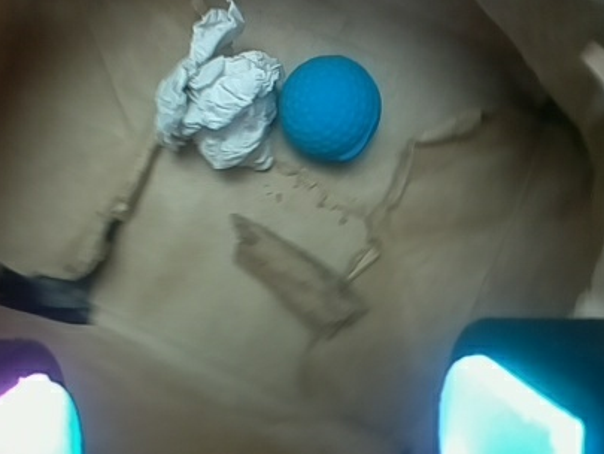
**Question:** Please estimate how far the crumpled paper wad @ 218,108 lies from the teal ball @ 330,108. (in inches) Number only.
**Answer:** 1.6

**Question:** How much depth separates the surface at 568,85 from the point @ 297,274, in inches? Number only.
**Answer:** 2.3

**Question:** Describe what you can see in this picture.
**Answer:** A blue ball and a crumpled piece of white paper lie on a creased, torn brown paper-like surface, with brightly lit gripper parts showing at the lower corners.

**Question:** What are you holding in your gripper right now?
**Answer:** Nothing.

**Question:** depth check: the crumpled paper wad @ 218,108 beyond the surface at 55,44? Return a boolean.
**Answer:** false

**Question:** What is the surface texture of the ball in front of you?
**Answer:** It is covered in small dimples, like a golf ball.

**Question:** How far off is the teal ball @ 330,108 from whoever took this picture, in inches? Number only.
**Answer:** 7.1

